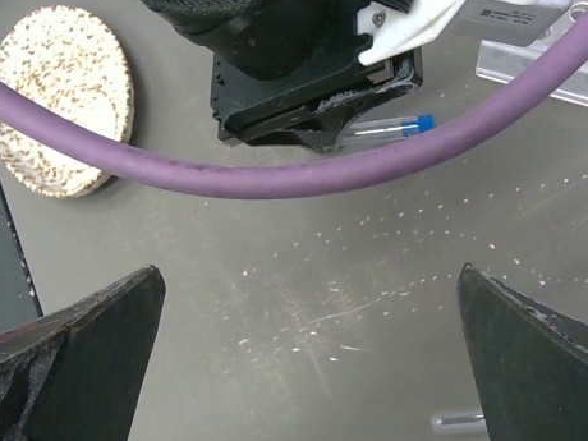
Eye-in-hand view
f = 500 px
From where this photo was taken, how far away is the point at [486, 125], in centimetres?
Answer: 11.6 cm.
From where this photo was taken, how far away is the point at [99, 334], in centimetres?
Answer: 10.9 cm.
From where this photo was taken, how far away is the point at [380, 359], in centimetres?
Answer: 28.2 cm.
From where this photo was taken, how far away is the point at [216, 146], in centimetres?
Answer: 34.3 cm.
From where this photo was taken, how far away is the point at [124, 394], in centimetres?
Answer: 12.4 cm.
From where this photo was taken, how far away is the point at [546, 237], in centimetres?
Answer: 27.7 cm.
